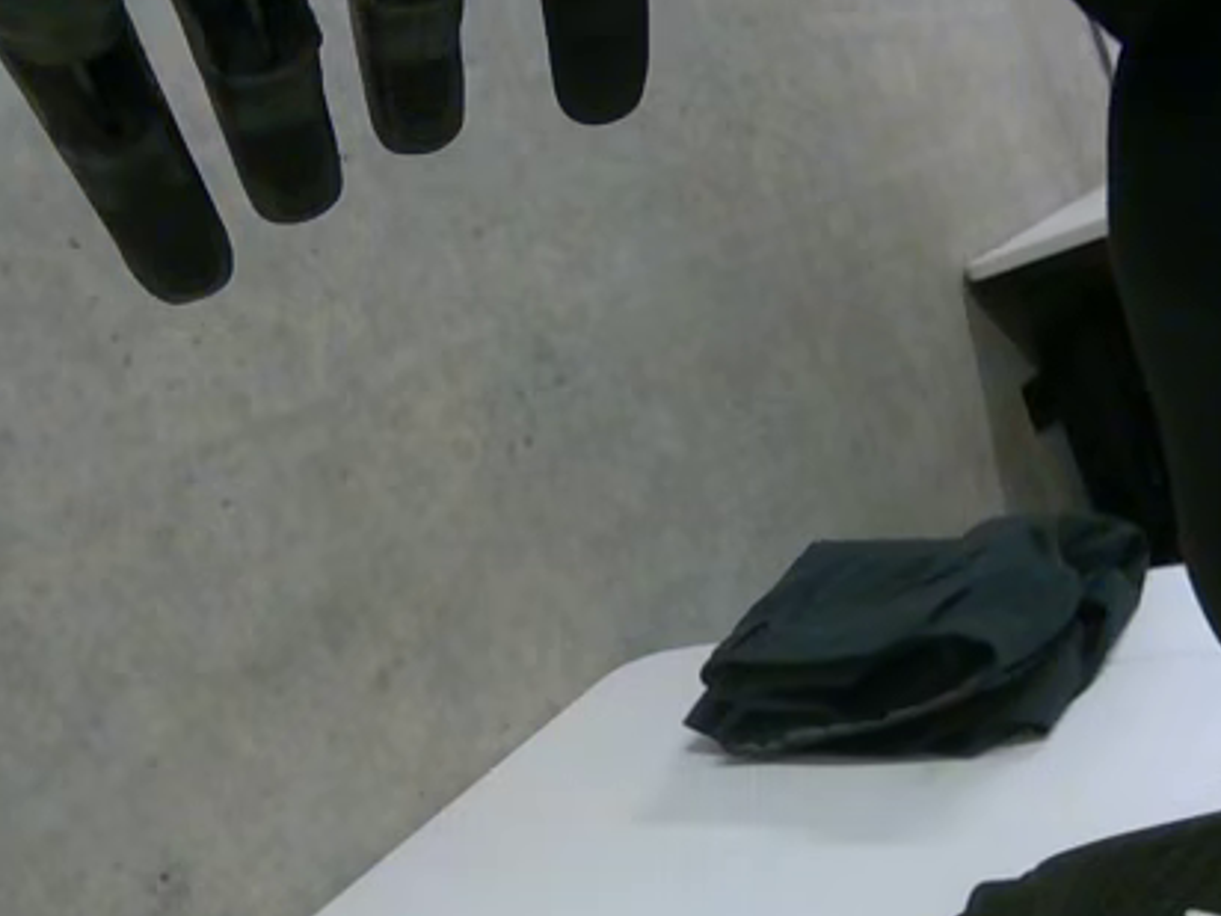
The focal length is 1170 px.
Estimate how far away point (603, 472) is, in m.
1.039
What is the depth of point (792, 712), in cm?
65.6
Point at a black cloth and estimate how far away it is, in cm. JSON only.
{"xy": [929, 641], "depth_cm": 59.6}
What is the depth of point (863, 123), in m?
1.574
